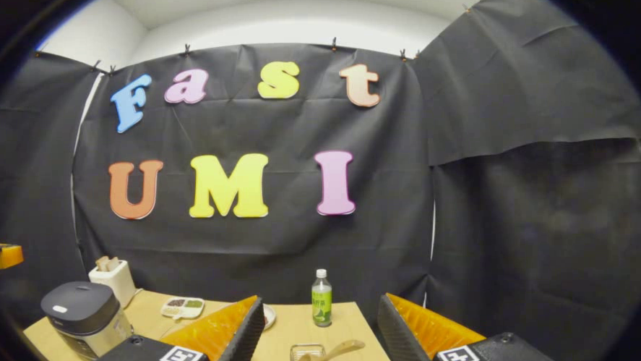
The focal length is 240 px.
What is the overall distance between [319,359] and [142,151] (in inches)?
45.00

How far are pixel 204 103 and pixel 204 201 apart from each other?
0.517 m

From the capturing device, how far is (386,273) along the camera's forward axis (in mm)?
936

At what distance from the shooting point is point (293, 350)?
0.372m

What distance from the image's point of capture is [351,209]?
3.149ft

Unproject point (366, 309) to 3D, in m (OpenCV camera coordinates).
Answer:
(0.219, 0.674, 0.906)

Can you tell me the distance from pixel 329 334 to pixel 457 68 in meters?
1.204

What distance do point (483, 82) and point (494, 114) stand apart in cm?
15.2

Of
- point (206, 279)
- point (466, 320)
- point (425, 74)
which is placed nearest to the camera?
point (466, 320)

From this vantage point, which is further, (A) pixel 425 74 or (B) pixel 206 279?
(A) pixel 425 74

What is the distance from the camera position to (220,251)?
2.865 feet

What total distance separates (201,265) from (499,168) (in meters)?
1.231

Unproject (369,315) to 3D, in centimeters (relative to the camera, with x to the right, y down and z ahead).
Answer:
(24.1, 71.4, 90.2)

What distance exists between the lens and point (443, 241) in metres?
0.874

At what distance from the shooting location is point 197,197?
891mm

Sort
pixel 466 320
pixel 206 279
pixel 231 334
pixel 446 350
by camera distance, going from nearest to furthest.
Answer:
pixel 446 350
pixel 231 334
pixel 466 320
pixel 206 279

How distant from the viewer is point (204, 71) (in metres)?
0.944

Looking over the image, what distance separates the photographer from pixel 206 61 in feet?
3.111

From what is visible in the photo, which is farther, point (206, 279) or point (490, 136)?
point (206, 279)

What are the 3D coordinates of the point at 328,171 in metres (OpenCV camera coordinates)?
(0.034, -0.042, 0.977)

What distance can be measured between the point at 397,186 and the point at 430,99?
51.1 centimetres

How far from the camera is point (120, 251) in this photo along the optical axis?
72.5 centimetres
